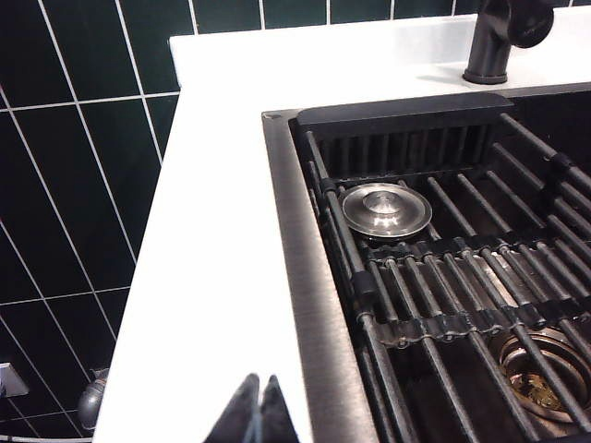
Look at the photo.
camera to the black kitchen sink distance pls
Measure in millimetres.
~396 mm
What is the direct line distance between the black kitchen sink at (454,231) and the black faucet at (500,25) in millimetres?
~206 mm
